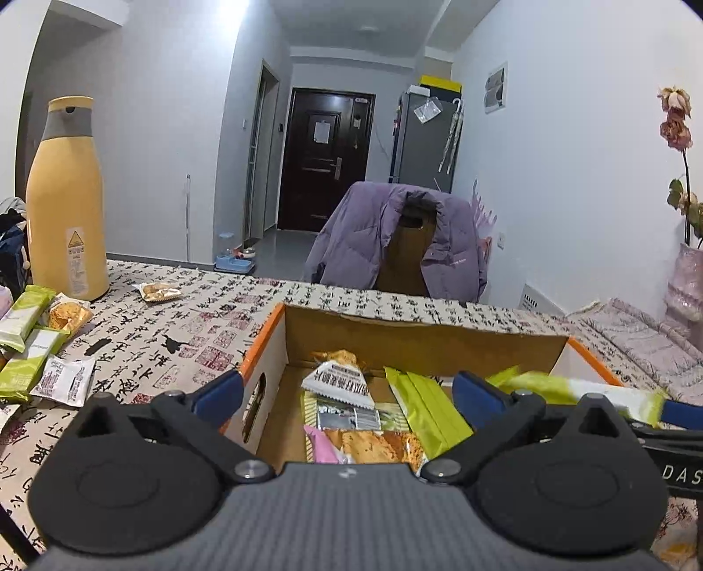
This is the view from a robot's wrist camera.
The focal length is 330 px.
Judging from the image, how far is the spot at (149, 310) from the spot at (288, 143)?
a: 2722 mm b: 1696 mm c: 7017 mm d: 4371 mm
d: 4371 mm
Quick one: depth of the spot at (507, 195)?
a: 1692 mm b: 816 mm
a: 1692 mm
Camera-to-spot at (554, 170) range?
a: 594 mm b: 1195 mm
b: 1195 mm
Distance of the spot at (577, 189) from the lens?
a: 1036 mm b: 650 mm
a: 1036 mm
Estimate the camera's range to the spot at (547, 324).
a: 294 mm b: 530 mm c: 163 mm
b: 530 mm
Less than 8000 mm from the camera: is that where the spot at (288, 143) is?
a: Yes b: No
a: Yes
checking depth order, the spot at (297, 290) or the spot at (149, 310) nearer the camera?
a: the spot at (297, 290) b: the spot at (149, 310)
b: the spot at (149, 310)
